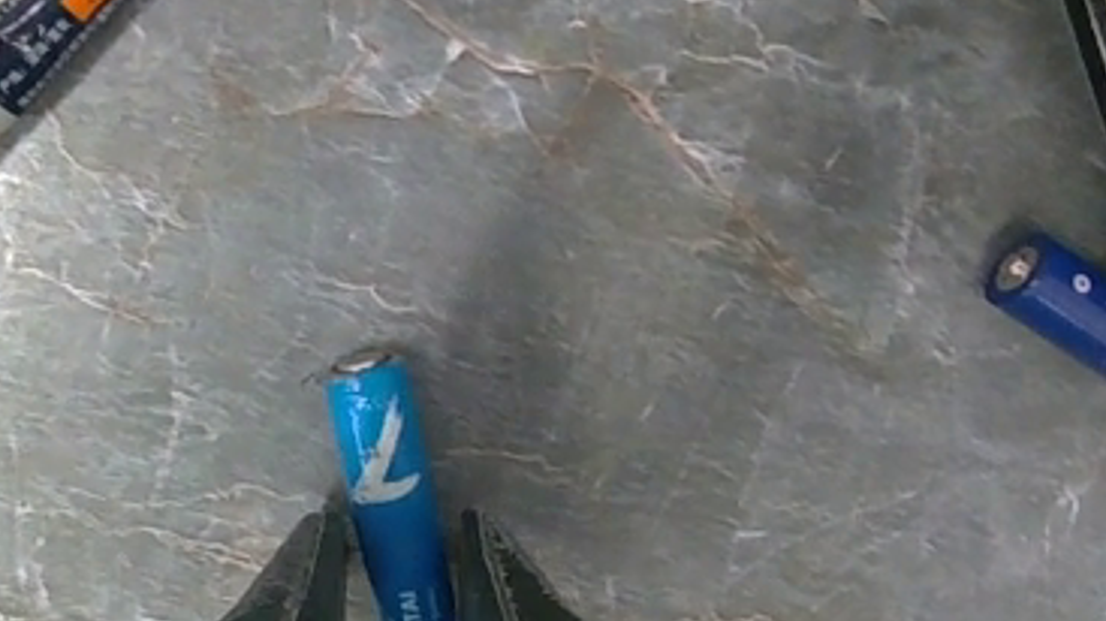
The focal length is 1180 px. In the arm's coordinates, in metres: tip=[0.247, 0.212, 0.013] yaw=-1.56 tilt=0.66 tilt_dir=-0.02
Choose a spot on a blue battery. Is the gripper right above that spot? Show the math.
Blue battery: at (369, 390)
Where the gripper would land: (395, 538)
Error right in the image ≈ -0.003 m
Error up in the image ≈ 0.020 m
Image right, in the arm's axes = (cos(yaw), sin(yaw)) = (cos(-1.56), sin(-1.56)) = (0.011, -1.000)
Image up, in the arm's axes = (-sin(yaw), cos(yaw)) = (1.000, 0.011)
Move = error right × image right + error up × image up = -0.003 × (0.011, -1.000) + 0.020 × (1.000, 0.011) = (0.020, 0.003) m
New position = tip + move = (0.247, 0.212) + (0.020, 0.003) = (0.267, 0.215) m
Distance to move = √(0.020² + 0.003²) = 0.02022 m
Lined up (within 0.02 m)? 0.02022 ≥ 0.02, so no
